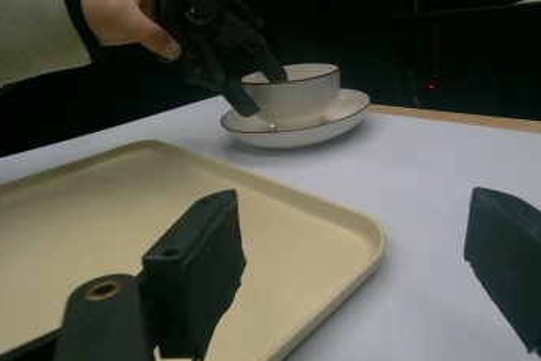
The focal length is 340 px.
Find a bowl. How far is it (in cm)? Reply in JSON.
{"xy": [294, 101], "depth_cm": 36.0}
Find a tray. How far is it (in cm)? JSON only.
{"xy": [82, 215], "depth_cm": 28.8}
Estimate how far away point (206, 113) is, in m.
0.561
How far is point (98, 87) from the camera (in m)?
0.727
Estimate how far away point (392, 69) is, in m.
1.480
